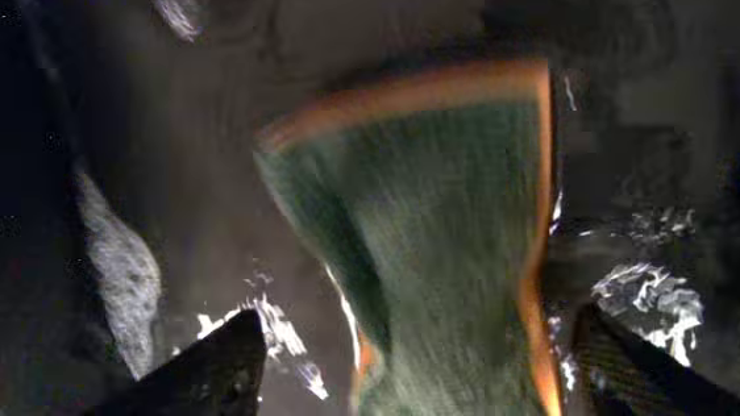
lateral and vertical fingertip move to the sponge seen at (435, 245):
Right 0.4 cm, up 2.5 cm.
